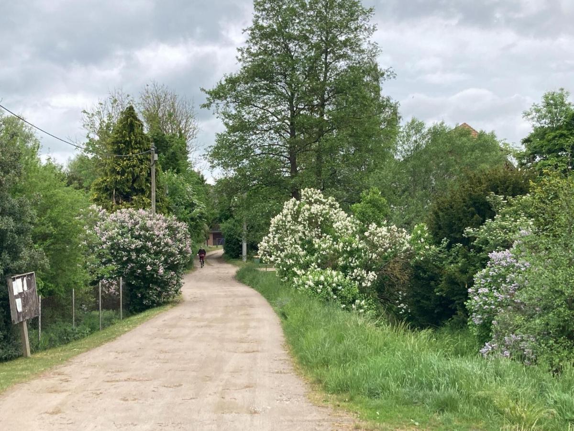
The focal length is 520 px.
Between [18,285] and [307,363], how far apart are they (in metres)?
6.61

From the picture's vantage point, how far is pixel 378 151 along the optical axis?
3077cm

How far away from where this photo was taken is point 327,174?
98.6 feet

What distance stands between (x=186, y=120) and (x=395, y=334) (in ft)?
155

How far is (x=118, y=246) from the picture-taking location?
20094 mm

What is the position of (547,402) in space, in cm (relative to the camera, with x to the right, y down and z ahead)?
(305, 218, 602)

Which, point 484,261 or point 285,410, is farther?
point 484,261

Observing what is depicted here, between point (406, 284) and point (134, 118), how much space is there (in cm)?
2153

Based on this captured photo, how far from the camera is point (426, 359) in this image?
24.0 feet

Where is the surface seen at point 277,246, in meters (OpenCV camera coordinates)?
(-0.45, 1.41, 23.48)

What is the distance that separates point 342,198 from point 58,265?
19.2 metres

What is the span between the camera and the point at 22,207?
1209 centimetres

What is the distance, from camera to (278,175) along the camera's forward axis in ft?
101

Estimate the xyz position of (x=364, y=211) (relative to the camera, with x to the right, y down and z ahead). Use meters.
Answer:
(3.54, -0.16, 23.48)

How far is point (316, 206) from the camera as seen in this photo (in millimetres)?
23094

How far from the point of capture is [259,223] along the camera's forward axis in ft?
98.2

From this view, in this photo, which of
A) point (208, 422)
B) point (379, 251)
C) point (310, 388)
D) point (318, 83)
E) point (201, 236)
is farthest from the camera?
point (201, 236)

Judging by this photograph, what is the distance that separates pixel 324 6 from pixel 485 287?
2309cm

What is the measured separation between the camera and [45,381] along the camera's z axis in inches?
329

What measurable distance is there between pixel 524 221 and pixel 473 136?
25.0m

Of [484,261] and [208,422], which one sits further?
[484,261]

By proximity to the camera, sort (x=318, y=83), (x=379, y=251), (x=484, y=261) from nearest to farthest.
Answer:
(x=484, y=261) < (x=379, y=251) < (x=318, y=83)

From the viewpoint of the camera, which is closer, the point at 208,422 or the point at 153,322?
the point at 208,422
